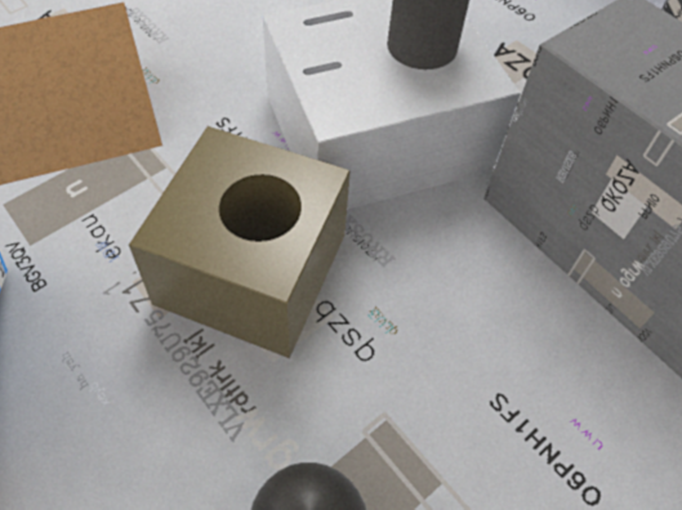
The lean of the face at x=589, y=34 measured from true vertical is 90°.
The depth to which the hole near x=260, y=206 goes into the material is 4.6 cm.
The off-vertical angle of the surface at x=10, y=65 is 57°.
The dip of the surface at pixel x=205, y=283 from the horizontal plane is 90°.
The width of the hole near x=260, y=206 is 3.2 cm.
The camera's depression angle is 58°.
